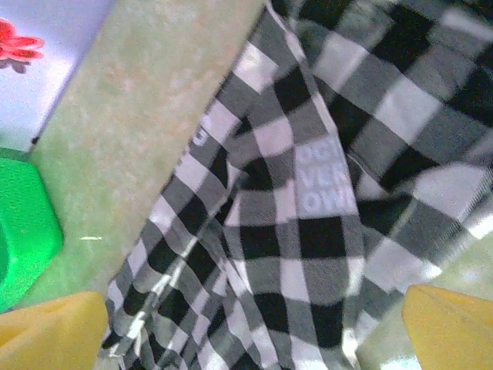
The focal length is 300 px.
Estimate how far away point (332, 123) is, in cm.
25.9
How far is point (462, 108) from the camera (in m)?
0.222
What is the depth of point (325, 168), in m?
0.261
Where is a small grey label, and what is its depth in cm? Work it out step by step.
Position in the image: (326, 196)
Endpoints: (320, 139), (327, 215)
Size in the image = sqrt((327 - 320)^2 + (215 - 139)^2) = 76 px
Real size ≈ 6.8 cm
Distance = focal length * real size / size in the image = 300 * 6.8 / 76 = 26.8 cm
